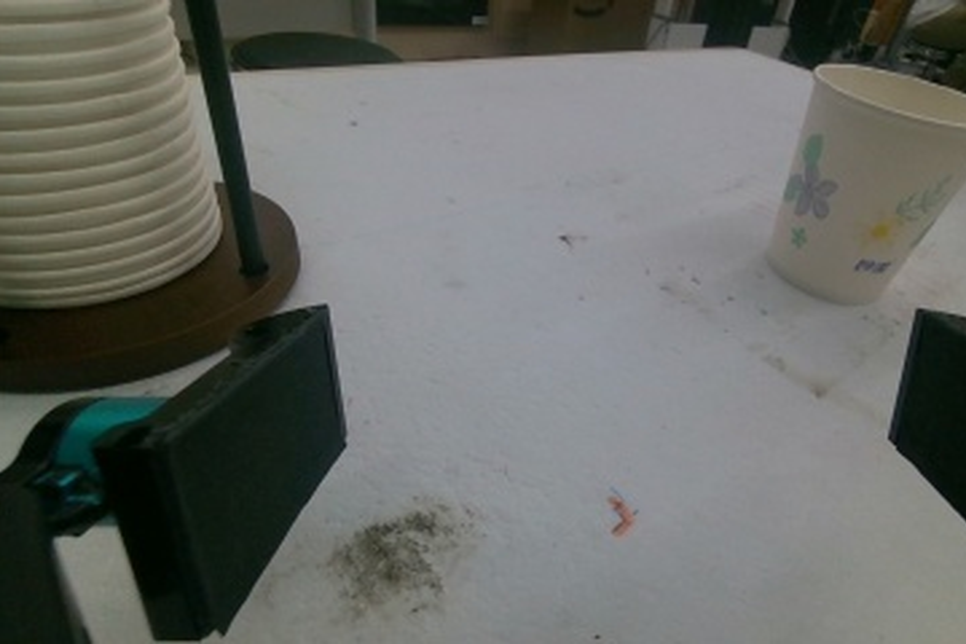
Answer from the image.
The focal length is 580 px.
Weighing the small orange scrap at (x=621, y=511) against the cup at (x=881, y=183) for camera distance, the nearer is the small orange scrap.
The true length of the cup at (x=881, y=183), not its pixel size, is 3.8 inches.
